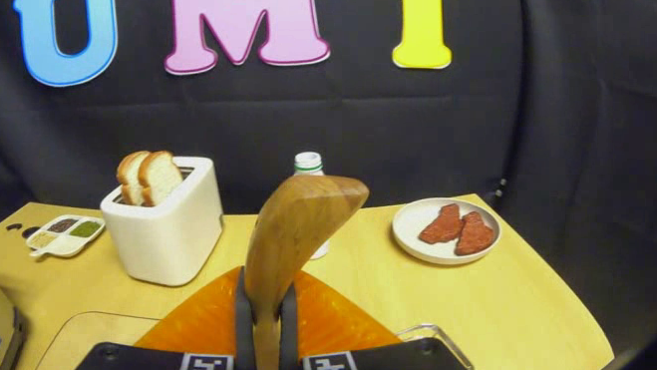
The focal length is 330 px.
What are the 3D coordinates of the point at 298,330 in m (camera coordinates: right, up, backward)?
(-0.007, -0.056, -0.096)

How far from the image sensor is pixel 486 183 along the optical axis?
0.89 m

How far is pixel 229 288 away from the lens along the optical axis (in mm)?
122

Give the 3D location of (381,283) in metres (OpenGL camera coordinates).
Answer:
(0.087, -0.176, -0.472)

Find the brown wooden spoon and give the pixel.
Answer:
[294, 228]

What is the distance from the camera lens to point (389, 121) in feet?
2.38

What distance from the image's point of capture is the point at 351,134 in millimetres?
723

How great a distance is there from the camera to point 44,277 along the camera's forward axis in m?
0.37

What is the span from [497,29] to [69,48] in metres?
1.09

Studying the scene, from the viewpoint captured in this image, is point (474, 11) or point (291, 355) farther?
point (474, 11)

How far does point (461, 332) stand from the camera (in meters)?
0.35

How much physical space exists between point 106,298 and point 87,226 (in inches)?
8.92

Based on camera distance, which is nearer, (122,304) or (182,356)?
(182,356)

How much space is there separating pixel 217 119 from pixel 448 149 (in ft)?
1.91

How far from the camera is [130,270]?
41.6 centimetres

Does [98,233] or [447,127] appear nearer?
[98,233]

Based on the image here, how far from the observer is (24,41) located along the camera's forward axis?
40.4 centimetres

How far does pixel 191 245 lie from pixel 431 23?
2.370ft
